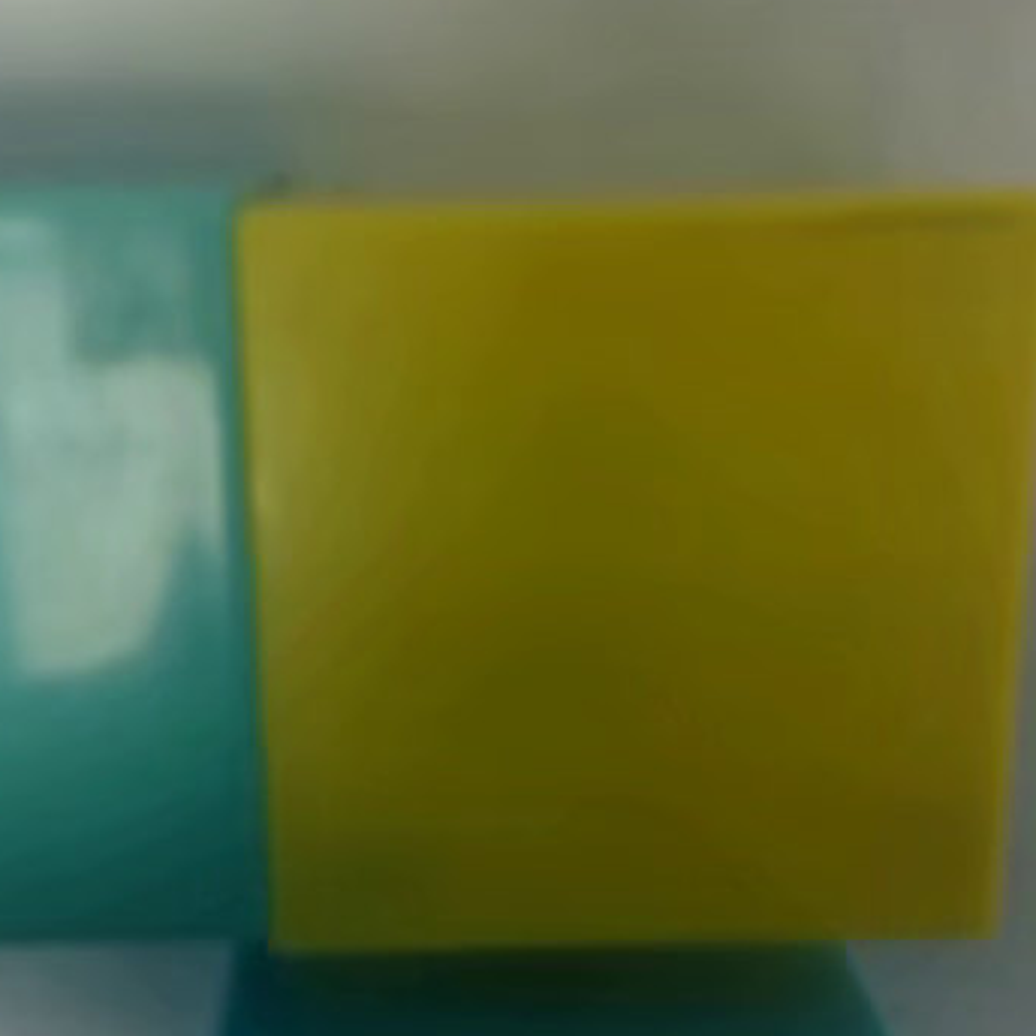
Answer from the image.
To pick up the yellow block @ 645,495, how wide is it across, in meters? 0.043 m
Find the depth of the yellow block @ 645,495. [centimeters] 10.2 cm
